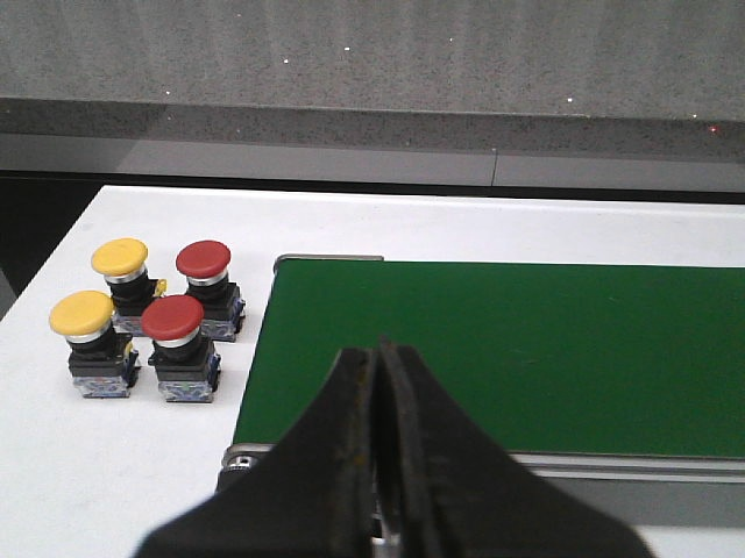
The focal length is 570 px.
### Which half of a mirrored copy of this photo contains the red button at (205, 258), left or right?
Right

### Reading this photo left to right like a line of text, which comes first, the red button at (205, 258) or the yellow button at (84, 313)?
The yellow button

